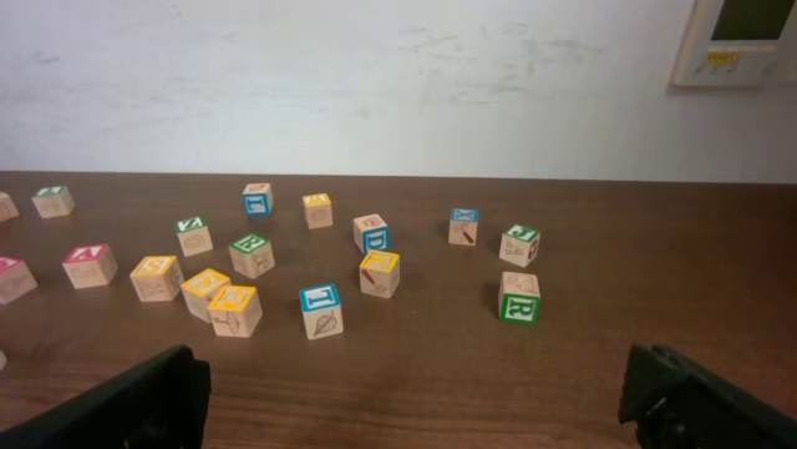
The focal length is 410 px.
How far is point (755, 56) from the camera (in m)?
0.509
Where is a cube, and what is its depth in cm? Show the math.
Pixel: (319, 298)
Opposite edges: (317, 285), (326, 336)
Span in the image = sqrt((326 - 317)**2 + (336 - 285)**2) = 52 px
Actual span ~ 4.2 cm
Distance = focal length * actual span / span in the image = 410 * 4.2 / 52 = 33.1 cm
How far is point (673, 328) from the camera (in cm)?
34.0
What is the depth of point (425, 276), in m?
0.408
